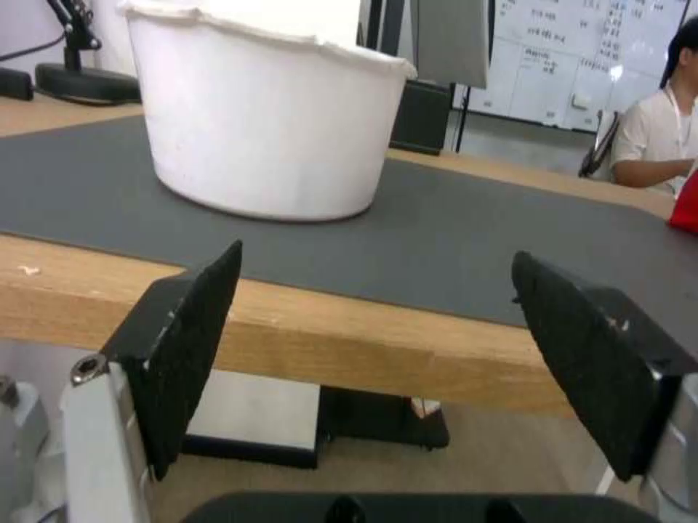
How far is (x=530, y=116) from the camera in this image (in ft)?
9.344

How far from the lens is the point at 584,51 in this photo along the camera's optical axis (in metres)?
2.724

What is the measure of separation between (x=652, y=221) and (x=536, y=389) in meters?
0.478

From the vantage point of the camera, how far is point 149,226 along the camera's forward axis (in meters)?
0.230

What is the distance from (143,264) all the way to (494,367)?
7.82 inches

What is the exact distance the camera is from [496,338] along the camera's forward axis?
0.649ft

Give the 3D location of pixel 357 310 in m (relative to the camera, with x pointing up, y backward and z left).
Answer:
(-0.021, -0.200, -0.005)

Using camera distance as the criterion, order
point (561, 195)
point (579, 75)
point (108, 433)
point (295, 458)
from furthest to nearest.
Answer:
point (579, 75) → point (295, 458) → point (561, 195) → point (108, 433)

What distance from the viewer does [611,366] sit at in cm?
8.5

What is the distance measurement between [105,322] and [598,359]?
0.686ft

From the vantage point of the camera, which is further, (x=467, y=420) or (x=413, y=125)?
(x=467, y=420)

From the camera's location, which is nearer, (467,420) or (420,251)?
(420,251)

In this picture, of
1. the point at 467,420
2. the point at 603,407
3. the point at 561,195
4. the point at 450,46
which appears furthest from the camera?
the point at 450,46

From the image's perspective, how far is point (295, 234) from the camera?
259 millimetres

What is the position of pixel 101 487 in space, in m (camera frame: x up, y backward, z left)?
(-0.029, -0.058, 0.042)

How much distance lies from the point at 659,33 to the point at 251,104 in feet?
12.119

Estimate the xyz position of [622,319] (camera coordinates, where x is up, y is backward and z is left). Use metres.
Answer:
(-0.011, -0.087, -0.068)

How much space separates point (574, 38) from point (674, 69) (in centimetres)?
101.3

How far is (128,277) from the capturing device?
0.190m

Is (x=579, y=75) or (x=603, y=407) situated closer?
(x=603, y=407)

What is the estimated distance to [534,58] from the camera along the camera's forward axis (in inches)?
107.82

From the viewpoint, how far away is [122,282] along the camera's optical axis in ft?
0.608

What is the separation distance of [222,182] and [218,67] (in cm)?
5.8
